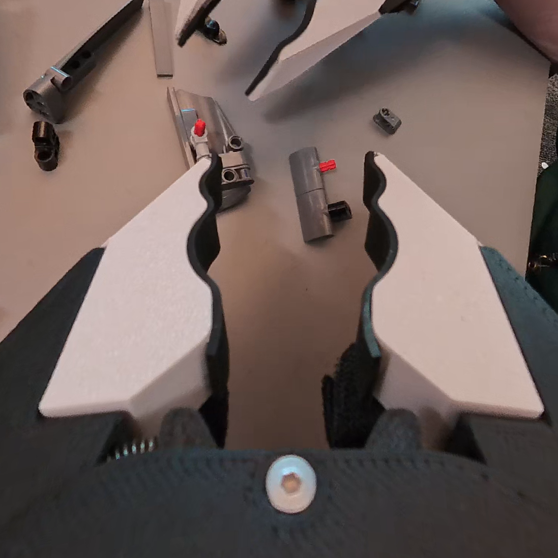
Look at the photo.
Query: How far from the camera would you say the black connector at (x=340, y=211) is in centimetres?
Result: 19.6 cm
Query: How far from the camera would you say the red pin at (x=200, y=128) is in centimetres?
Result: 17.7 cm
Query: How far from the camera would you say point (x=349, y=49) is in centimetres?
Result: 23.2 cm
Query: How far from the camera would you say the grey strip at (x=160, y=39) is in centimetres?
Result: 19.6 cm
